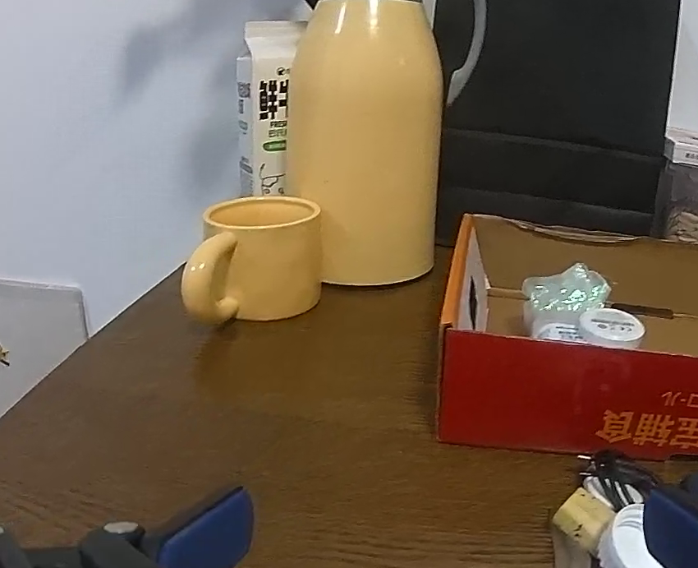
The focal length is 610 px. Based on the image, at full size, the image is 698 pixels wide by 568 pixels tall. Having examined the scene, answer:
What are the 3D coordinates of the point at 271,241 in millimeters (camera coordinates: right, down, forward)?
(-58, -32, 454)

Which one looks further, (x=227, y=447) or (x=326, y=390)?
(x=326, y=390)

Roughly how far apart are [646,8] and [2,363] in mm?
1184

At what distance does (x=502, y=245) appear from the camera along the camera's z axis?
50.6 centimetres

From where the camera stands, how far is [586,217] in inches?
24.10

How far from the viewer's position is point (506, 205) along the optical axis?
634mm

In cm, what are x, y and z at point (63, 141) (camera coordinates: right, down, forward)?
(-45.0, -22.5, 86.8)

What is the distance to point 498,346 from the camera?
0.29m

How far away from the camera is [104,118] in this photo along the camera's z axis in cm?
83.9

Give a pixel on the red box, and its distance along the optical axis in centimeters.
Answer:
(658, 399), 28.5 centimeters

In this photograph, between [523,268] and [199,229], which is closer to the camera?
[523,268]

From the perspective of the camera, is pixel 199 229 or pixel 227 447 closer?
pixel 227 447

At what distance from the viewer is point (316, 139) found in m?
0.51

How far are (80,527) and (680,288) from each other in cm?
48.9

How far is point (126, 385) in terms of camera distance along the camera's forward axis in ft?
1.28

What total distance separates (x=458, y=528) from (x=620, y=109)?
0.48m

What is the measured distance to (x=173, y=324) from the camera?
474 millimetres

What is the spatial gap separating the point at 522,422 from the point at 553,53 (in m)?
0.42
